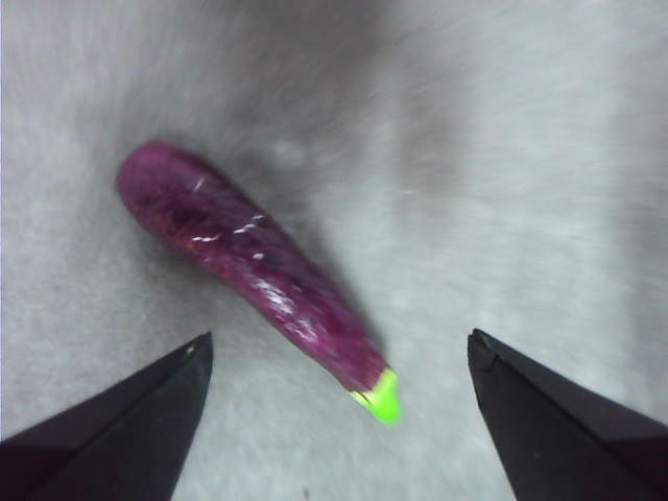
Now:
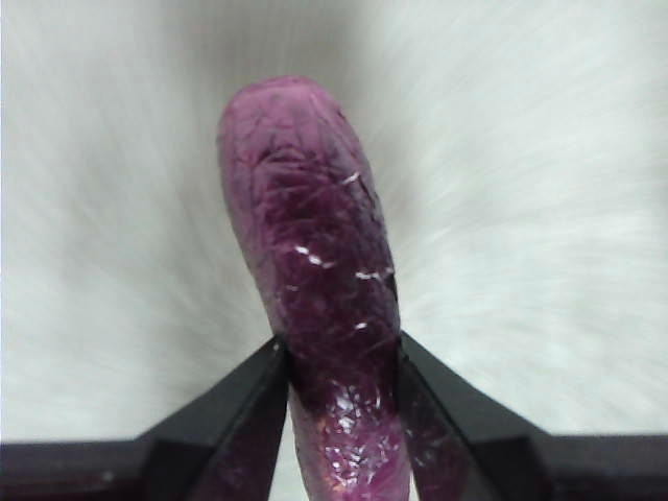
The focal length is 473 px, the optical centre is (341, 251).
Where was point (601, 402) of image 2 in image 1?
hidden
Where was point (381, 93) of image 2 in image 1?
[384, 60]
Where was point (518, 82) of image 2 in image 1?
[499, 86]
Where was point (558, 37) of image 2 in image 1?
[541, 58]
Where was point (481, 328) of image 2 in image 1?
[419, 281]
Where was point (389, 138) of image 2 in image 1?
[382, 100]
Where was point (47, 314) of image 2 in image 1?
[46, 165]
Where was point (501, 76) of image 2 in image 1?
[486, 77]
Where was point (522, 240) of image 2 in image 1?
[470, 218]
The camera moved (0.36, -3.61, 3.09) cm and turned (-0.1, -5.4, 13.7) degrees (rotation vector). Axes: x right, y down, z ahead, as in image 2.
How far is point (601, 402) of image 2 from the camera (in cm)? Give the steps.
In image 1: hidden, so can't triangulate
Estimated depth ≈ 24.8 cm
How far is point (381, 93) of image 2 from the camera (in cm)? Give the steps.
In image 1: (384, 60)
Lens distortion: small
Corrected for the turn = (384, 60) rotated by (0.1, 5.4, -13.7) degrees = (382, 47)
Disparity in y = 47 - 93 = -46 px
Pixels from centre = 47 - 251 = -204 px
Depth = (focal length × move down - pixels from centre × move ahead) / disparity = (473 × (-3.61) - (-204) × 3.09) / (-46) = (-1707.53 - (-630.36)) / (-46) = -1077.17 / (-46) = 23.4 cm
